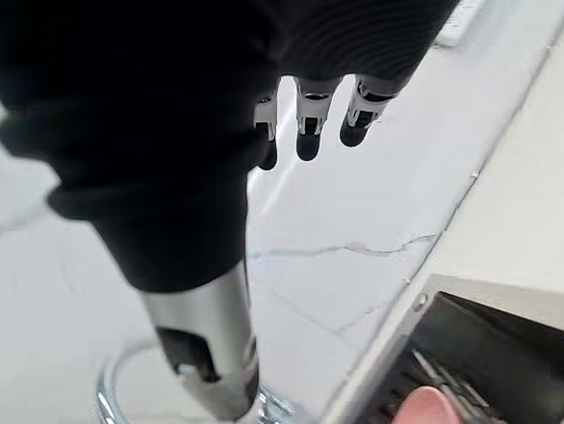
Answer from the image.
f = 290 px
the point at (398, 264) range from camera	534 millimetres
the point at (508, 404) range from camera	241 millimetres
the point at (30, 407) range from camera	519 millimetres
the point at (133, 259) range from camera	47 millimetres
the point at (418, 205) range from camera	551 millimetres
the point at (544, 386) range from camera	228 millimetres
